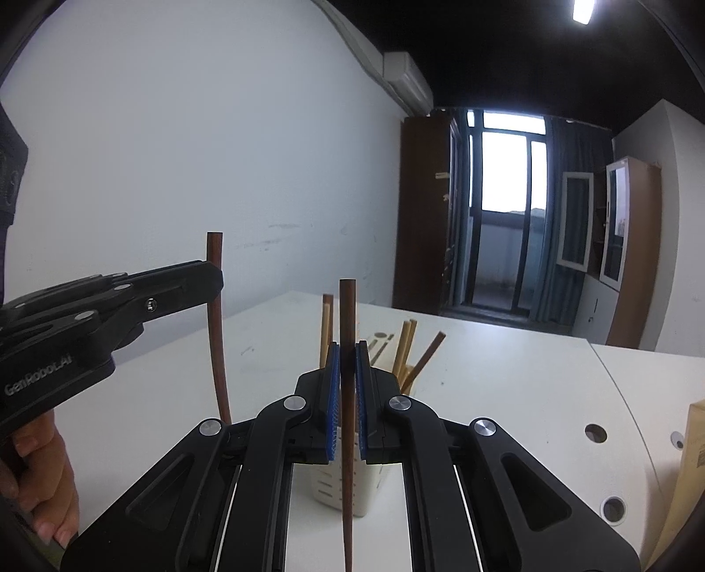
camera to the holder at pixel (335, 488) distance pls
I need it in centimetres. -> Estimated at 24.1 cm.
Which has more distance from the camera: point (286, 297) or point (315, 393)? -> Point (286, 297), by depth.
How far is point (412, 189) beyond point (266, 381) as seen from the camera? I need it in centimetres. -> Just about 164.1 cm.
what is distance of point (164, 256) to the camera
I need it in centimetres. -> About 66.1 cm.
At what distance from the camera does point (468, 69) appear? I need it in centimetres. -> Point (468, 69) sits about 185.6 cm away.
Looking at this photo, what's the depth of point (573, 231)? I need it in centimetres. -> Roughly 212.7 cm from the viewpoint.
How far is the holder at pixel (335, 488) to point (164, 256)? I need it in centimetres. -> 75.2 cm or so.
